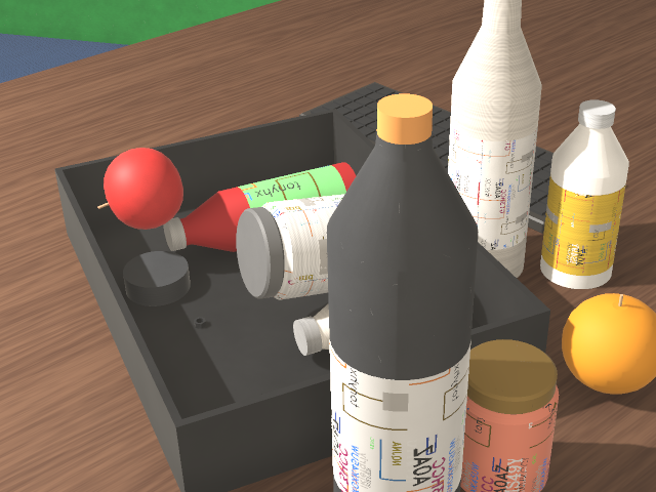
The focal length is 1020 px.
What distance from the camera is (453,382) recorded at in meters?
0.613

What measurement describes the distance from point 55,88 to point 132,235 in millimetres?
398

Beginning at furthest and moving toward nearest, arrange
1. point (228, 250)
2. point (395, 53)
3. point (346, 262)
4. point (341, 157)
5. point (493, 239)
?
point (395, 53), point (341, 157), point (228, 250), point (493, 239), point (346, 262)

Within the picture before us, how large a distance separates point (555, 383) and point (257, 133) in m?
0.490

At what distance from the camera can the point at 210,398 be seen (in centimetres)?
81.4

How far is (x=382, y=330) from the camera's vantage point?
57.8 cm

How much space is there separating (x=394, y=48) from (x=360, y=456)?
0.882 metres

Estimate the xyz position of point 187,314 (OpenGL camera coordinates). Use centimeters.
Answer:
(-12.6, -6.1, -90.8)

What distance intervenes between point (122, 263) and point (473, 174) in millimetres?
346

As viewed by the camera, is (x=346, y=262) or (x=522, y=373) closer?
(x=346, y=262)

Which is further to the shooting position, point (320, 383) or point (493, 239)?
point (493, 239)

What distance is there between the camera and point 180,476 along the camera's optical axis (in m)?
0.715

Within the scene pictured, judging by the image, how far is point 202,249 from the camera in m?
0.996

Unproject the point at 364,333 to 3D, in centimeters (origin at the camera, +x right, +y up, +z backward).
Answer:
(2.1, -5.1, -58.5)

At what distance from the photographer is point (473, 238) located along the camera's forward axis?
575mm

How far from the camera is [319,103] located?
1.276 meters

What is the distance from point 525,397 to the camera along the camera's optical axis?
0.661 metres
